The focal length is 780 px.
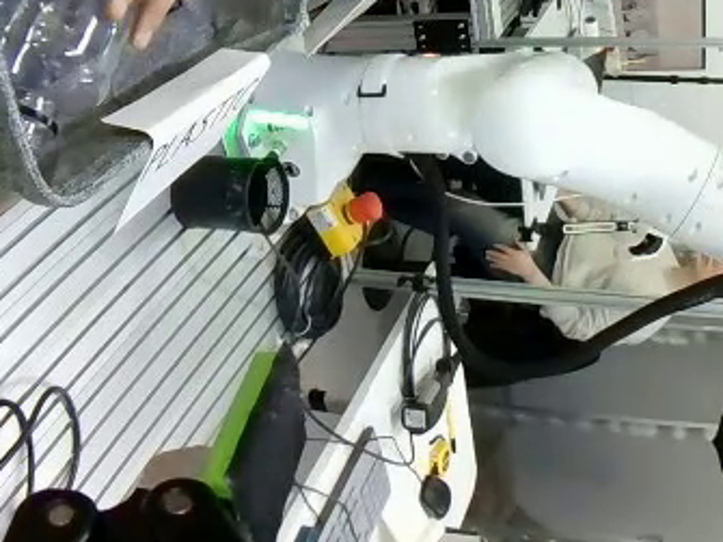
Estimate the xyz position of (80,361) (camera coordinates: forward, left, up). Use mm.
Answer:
(716, 269, -90)

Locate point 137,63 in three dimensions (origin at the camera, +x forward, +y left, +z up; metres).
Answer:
(0.518, 0.159, 0.140)

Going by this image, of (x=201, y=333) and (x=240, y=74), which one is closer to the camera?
(x=240, y=74)

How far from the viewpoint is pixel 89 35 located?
0.48m

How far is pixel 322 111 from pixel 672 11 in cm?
218.9

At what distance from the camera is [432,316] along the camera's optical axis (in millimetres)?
1245

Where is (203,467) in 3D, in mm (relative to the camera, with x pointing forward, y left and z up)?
(112, 24, -29)

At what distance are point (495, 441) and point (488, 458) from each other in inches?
3.41

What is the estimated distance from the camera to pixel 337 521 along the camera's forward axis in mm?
968

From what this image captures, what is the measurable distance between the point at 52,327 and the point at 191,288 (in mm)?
209

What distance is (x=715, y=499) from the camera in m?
2.85

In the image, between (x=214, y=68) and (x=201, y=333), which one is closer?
(x=214, y=68)

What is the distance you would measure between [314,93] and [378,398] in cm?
44.7

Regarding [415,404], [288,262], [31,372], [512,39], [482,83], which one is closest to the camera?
[31,372]

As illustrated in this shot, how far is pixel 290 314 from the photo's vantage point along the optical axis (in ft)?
3.45

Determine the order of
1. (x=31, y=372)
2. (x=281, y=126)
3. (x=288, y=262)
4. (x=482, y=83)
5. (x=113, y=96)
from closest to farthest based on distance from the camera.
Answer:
(x=113, y=96) → (x=31, y=372) → (x=482, y=83) → (x=281, y=126) → (x=288, y=262)

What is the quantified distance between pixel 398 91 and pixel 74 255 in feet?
1.25

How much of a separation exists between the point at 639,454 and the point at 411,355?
7.475 feet

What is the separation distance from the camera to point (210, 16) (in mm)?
579

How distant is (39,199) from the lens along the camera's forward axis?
0.37 meters

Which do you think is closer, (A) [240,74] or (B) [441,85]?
(A) [240,74]

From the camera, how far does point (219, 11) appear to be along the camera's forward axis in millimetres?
580

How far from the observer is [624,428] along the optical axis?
10.396 ft
